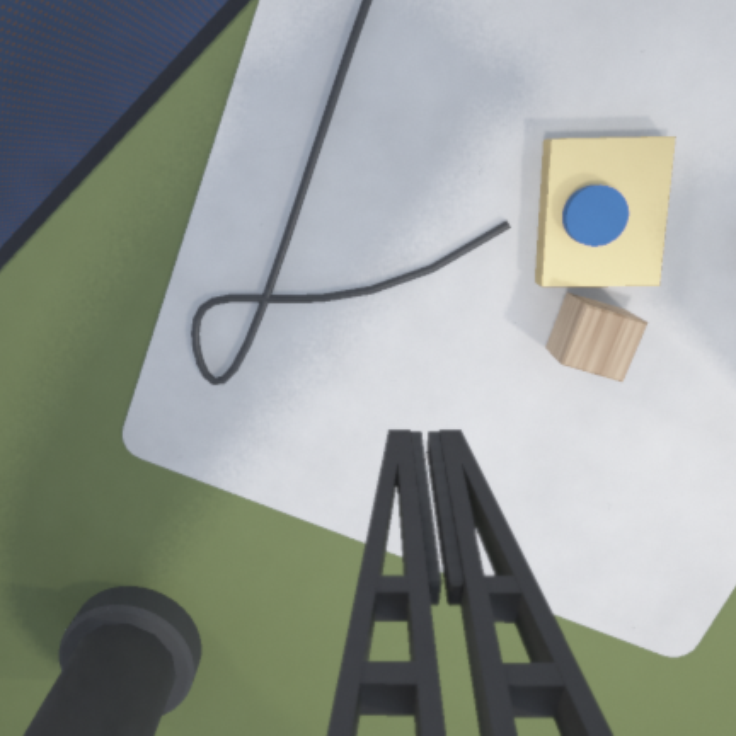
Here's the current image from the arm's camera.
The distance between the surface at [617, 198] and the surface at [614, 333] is 0.068 metres.
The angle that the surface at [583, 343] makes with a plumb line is 89°.
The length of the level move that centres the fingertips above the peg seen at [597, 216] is 0.106 metres.
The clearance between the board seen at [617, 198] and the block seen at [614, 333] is 0.005 metres.
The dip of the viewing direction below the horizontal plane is 72°.
